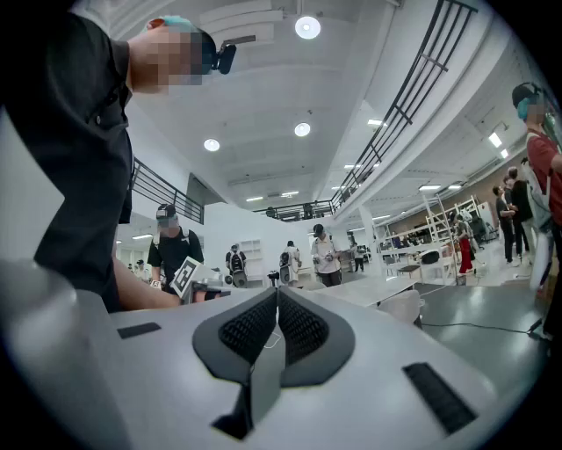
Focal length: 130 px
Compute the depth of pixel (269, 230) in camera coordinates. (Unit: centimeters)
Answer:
471.7 cm.
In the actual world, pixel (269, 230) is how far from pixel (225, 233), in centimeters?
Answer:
165.9 cm.
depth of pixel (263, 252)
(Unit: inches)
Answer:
176.3 in.
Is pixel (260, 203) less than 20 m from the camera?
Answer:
Yes.
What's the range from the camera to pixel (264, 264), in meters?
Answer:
4.369 m.
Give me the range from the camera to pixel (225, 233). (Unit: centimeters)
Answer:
471.6 cm.
